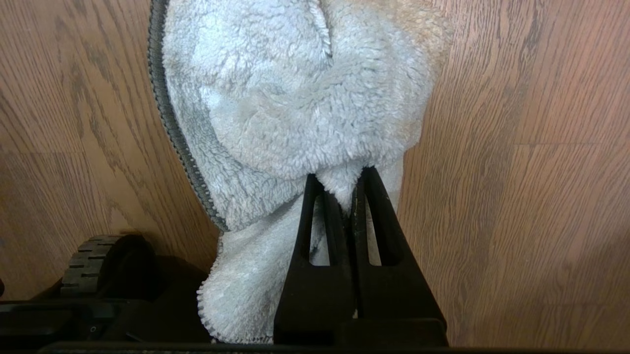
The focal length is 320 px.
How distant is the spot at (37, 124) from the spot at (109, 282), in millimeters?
Around 251 millimeters, point to point.
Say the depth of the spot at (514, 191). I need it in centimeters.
I'd say 46.9 centimeters.
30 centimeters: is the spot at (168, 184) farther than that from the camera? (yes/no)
Yes.
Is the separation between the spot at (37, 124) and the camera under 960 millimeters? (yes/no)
Yes.
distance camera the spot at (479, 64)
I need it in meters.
That's 0.393 meters.
